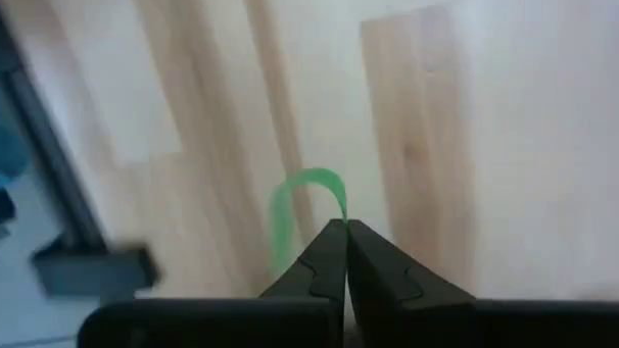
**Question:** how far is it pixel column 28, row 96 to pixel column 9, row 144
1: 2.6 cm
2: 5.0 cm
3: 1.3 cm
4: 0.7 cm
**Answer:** 1

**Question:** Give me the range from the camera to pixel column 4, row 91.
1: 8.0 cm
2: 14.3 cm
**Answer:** 2

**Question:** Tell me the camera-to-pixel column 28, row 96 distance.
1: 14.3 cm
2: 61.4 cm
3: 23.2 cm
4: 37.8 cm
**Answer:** 1

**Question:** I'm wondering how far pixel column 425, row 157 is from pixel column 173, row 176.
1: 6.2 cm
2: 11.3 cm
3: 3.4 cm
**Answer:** 2

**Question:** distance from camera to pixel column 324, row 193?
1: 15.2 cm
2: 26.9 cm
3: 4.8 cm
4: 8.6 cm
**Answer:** 1

